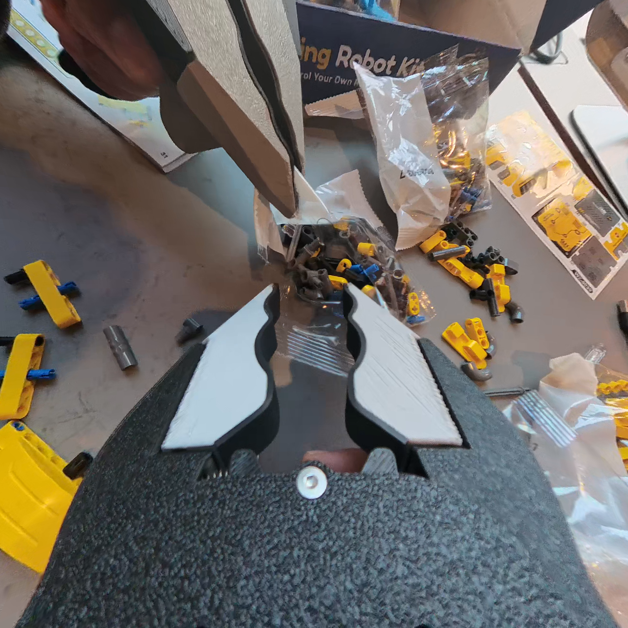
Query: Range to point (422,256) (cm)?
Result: 20.7 cm
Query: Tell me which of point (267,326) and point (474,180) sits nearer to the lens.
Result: point (267,326)
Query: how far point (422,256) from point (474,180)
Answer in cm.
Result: 6.6 cm
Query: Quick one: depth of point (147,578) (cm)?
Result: 4.0 cm
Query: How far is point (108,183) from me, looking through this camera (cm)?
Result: 16.5 cm
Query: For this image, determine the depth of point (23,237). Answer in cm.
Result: 14.6 cm
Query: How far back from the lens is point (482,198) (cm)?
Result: 21.3 cm
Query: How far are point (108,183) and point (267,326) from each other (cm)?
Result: 15.4 cm
